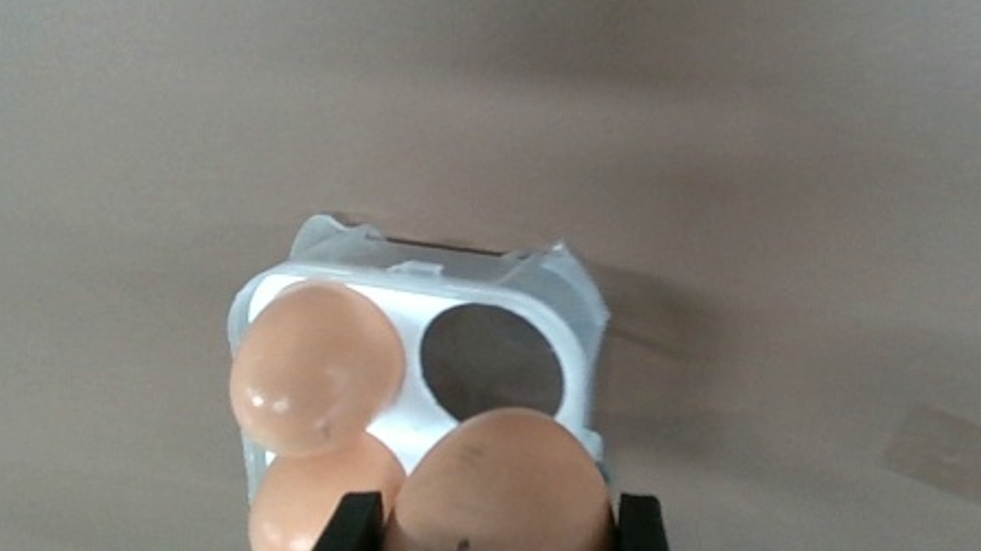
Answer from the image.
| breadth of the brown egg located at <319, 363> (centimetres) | 3.9 |
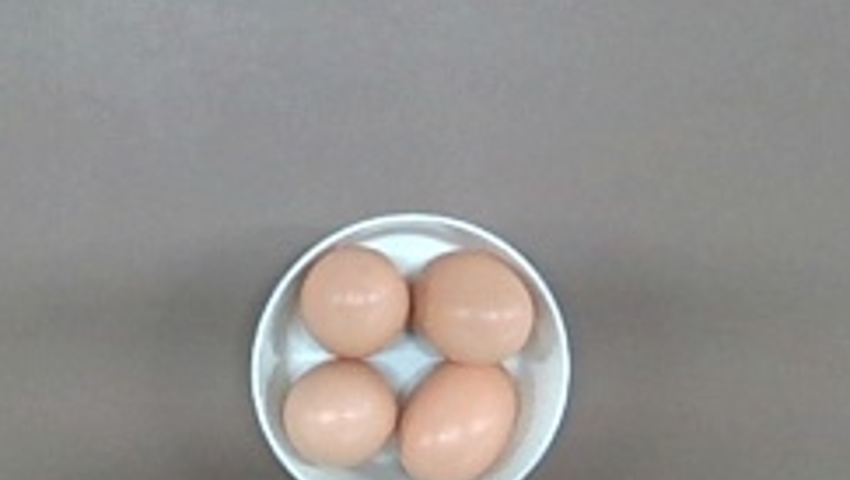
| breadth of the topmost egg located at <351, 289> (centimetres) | 3.9 |
